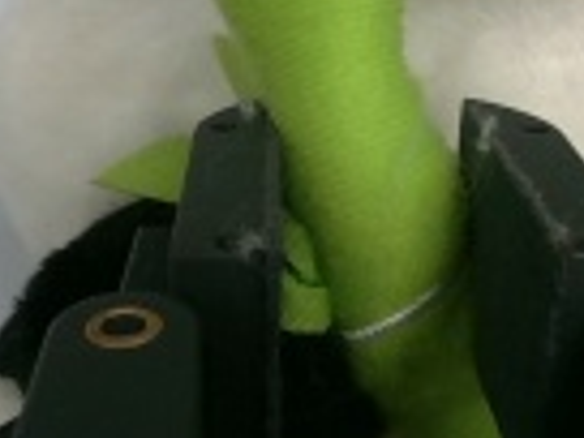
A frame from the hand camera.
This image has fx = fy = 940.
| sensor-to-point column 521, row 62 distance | 11.7 cm. |
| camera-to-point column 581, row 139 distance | 12.1 cm. |
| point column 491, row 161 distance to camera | 9.2 cm. |
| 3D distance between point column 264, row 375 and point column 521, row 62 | 5.8 cm. |
